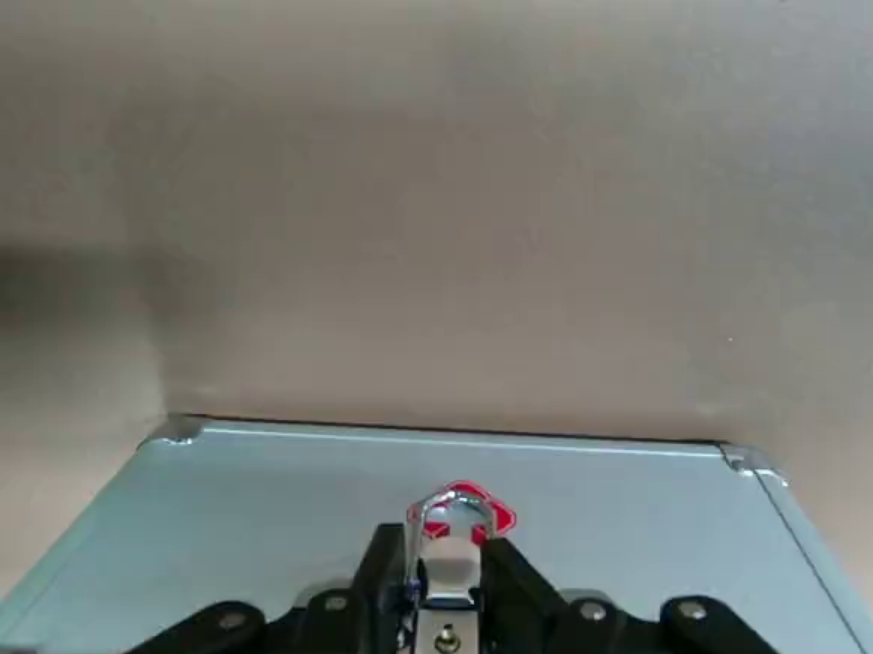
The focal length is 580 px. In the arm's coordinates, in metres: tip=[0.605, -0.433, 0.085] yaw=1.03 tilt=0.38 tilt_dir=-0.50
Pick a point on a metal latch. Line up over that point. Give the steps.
Metal latch: pixel (447, 638)
Spot straight below the gripper: (451, 556)
Gap right in the image ≈ -0.001 m
Gap up in the image ≈ -0.003 m
Image right, in the arm's axes = (cos(yaw), sin(yaw)) = (cos(1.03), sin(1.03)) = (0.515, 0.857)
Image up, in the arm's axes = (-sin(yaw), cos(yaw)) = (-0.857, 0.515)
Move = gap right × image right + gap up × image up = -0.001 × (0.515, 0.857) + (-0.003) × (-0.857, 0.515) = (0.002, -0.002) m
New position = tip + move = (0.605, -0.433) + (0.002, -0.002) = (0.607, -0.435) m
Distance to move = √(0.002² + (-0.002)²) = 0.003 m
Lined up before moving (within 0.02 m)? 0.003 < 0.02, so yes
